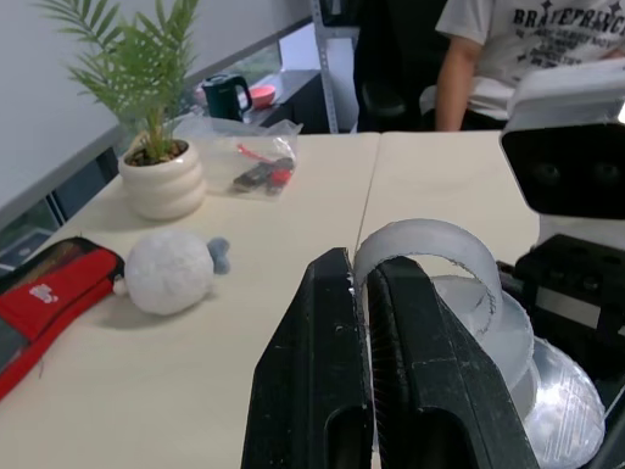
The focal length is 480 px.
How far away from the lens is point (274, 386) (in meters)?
0.066

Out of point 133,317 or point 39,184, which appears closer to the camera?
point 133,317

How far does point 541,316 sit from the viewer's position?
0.498 feet

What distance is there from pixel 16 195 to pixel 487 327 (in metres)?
0.782

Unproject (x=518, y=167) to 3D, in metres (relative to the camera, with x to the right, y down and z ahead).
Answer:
(0.068, -0.022, 0.157)

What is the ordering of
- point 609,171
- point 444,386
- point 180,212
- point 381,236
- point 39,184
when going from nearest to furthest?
point 444,386 < point 381,236 < point 609,171 < point 180,212 < point 39,184

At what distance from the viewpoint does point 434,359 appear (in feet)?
0.217

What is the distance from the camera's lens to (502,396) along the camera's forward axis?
0.210ft

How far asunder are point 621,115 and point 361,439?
0.117m

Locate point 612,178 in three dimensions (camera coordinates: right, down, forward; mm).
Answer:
(88, -16, 140)

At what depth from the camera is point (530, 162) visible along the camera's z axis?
0.500ft

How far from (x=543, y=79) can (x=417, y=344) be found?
117mm

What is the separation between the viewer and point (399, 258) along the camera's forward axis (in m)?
0.086

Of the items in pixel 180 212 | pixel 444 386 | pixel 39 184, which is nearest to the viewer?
pixel 444 386

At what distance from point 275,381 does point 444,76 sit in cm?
110.5

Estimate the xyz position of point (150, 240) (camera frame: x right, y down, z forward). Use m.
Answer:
(-0.142, 0.006, 0.422)

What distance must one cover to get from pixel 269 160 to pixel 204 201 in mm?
104

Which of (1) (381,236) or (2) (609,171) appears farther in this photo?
(2) (609,171)

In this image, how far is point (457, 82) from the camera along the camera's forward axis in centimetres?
106.2

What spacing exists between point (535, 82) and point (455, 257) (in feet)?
0.306

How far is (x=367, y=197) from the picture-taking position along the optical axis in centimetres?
57.2

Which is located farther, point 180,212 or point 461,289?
point 180,212

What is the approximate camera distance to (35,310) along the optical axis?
42.9 centimetres
